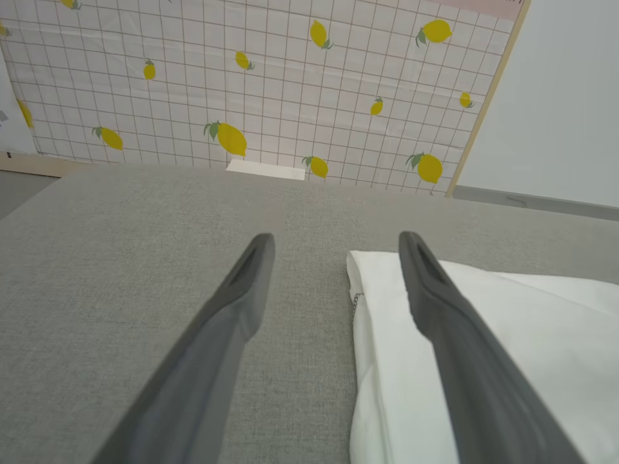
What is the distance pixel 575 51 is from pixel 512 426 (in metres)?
1.266

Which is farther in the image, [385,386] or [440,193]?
[440,193]

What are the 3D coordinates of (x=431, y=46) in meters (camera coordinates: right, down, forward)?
(0.306, -0.467, 0.753)

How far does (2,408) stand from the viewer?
179 millimetres

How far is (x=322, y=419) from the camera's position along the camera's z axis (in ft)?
0.629

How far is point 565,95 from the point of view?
3.120 ft

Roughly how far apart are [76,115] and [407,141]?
94.4 cm

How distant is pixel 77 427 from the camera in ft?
0.577

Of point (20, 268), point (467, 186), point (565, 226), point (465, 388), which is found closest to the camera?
point (465, 388)

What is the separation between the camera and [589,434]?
0.187m

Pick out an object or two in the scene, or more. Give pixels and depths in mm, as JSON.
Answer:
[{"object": "garment", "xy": [557, 361], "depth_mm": 221}]

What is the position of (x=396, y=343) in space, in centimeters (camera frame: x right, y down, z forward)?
(6.4, 8.2, 23.2)

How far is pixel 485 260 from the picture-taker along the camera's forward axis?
0.329 metres

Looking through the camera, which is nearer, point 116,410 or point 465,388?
point 465,388

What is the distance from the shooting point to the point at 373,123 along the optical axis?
871 millimetres

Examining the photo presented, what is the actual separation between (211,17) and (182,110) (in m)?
0.249

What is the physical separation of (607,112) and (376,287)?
4.176 feet

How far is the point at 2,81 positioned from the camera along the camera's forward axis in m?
0.822
